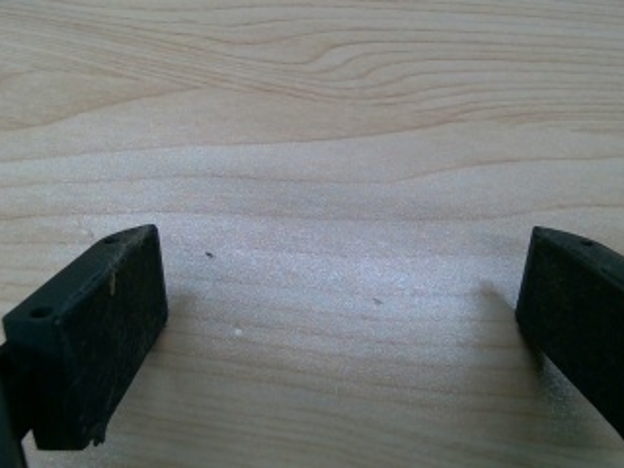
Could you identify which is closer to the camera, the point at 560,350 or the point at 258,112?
the point at 560,350

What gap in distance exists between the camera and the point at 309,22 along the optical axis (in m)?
0.148

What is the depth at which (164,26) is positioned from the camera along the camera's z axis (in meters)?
0.145

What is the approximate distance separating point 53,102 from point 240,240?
0.076 meters

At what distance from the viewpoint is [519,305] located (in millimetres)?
100

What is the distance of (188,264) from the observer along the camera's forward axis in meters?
0.104

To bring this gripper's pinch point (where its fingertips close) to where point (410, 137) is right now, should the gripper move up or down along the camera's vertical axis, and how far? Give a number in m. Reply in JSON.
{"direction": "up", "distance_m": 0.035}

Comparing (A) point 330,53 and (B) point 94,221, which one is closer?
(B) point 94,221

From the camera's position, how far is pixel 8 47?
0.454ft

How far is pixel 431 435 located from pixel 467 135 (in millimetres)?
83

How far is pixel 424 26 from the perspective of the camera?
0.148 meters

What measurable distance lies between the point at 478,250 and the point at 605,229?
0.119 ft

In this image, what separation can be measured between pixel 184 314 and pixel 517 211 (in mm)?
90

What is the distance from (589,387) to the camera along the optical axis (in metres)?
0.072

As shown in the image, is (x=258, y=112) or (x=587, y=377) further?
(x=258, y=112)

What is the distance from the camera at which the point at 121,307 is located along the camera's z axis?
0.072 meters

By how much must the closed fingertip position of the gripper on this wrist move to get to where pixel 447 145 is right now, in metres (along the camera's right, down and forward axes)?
(0.032, -0.032, 0.011)

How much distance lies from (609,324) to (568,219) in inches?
2.12

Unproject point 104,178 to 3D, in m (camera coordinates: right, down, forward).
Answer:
(-0.057, -0.015, 0.115)

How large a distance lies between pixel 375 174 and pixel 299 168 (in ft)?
0.070

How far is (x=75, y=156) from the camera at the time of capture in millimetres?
118

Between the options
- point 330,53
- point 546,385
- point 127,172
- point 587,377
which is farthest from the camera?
point 330,53

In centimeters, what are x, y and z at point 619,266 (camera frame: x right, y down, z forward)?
(5.1, 0.5, 7.1)

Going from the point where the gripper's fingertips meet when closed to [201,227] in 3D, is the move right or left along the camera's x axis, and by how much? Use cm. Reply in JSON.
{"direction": "left", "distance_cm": 3.6}

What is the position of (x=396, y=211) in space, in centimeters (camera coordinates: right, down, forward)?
(2.2, -0.6, 11.3)

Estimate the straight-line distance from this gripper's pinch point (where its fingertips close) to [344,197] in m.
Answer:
0.016

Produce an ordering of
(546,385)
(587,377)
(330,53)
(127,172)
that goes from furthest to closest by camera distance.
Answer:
1. (330,53)
2. (127,172)
3. (546,385)
4. (587,377)
